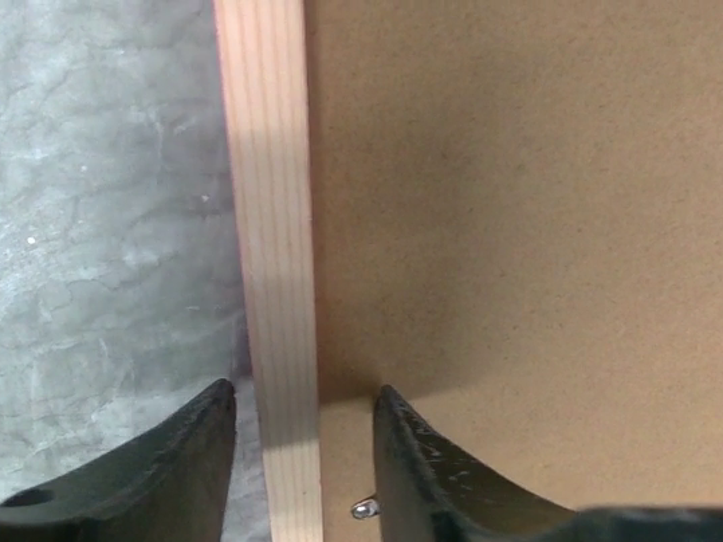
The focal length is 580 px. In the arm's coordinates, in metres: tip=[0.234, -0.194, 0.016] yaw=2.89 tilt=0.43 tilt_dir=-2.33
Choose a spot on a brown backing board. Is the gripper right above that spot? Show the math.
Brown backing board: at (606, 167)
Going straight down, the gripper lands at: (298, 376)
Error right in the picture ≈ 0.080 m
Error up in the picture ≈ 0.053 m
Picture right, in the arm's axes = (cos(yaw), sin(yaw)) = (cos(2.89), sin(2.89)) = (-0.969, 0.249)
Picture up, in the arm's axes = (-sin(yaw), cos(yaw)) = (-0.249, -0.969)
Move = error right * picture right + error up * picture up = 0.080 * (-0.969, 0.249) + 0.053 * (-0.249, -0.969) = (-0.091, -0.031) m
New position = tip + move = (0.234, -0.194) + (-0.091, -0.031) = (0.143, -0.225) m
Length of the move = sqrt((-0.091)^2 + (-0.031)^2) = 0.096 m
Lined up (within 0.02 m)? 0.096 >= 0.02, so no
